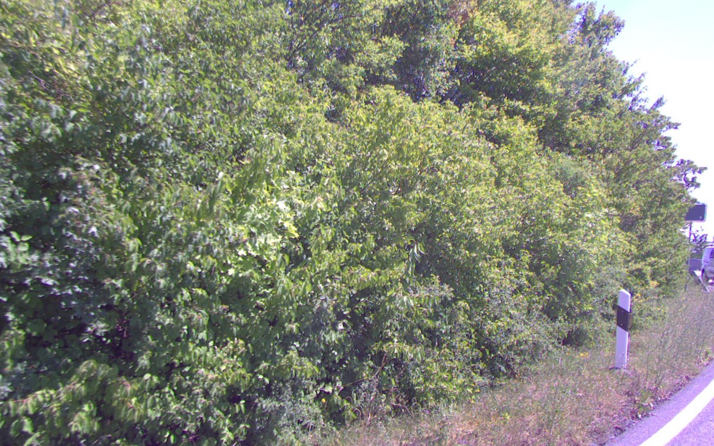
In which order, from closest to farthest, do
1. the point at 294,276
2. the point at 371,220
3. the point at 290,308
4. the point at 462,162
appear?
the point at 294,276, the point at 290,308, the point at 371,220, the point at 462,162

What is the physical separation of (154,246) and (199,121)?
893 millimetres

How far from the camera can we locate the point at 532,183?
7996 millimetres

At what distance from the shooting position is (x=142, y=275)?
2894mm

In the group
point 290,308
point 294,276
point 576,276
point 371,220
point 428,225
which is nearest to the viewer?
point 294,276

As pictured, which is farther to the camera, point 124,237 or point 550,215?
point 550,215

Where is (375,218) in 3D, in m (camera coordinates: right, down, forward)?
(0.20, -0.04, 5.54)

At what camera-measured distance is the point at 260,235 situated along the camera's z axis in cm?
373

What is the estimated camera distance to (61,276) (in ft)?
9.27

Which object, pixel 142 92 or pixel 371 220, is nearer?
pixel 142 92

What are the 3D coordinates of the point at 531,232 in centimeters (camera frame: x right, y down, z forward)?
(292, 16, 886)

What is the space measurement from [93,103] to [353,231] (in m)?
2.70

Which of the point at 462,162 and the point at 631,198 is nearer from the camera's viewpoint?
the point at 462,162

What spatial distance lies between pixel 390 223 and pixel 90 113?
304 centimetres

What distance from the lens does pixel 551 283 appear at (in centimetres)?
735

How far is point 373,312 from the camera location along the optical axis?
5.24 meters

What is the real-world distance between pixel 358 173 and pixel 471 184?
207 centimetres

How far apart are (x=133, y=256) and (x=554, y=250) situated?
241 inches

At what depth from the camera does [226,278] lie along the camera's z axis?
3685 mm

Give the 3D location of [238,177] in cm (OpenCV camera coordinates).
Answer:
(-91, -33, 385)

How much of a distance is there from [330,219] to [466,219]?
1.96 metres

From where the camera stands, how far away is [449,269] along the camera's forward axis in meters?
6.19

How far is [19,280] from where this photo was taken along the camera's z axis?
104 inches
